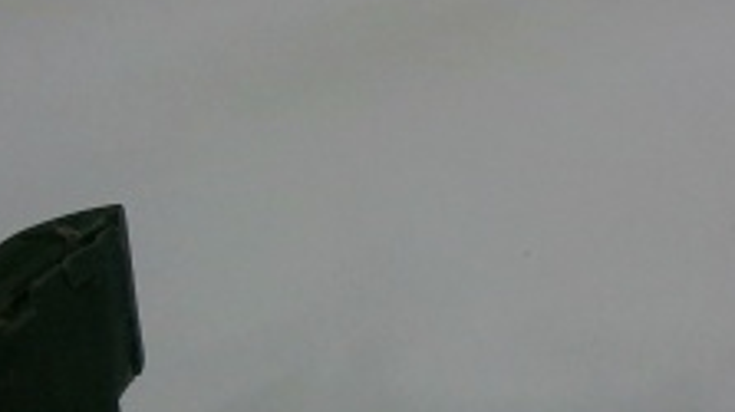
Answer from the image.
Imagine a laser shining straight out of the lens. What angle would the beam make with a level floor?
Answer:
42 degrees.
